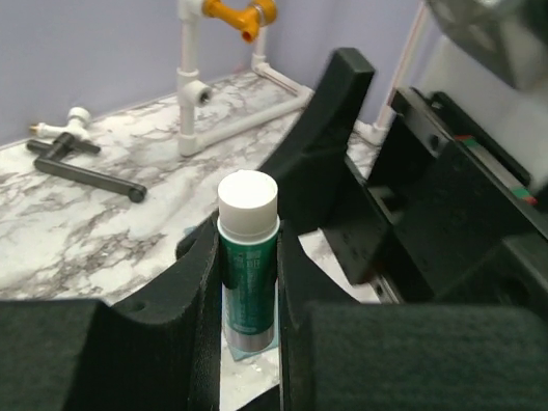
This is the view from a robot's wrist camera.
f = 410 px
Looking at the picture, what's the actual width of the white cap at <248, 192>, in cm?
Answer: 1.6 centimetres.
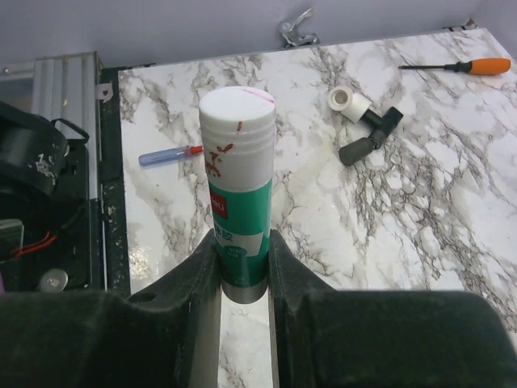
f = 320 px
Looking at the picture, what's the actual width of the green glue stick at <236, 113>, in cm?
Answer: 1.8 centimetres.
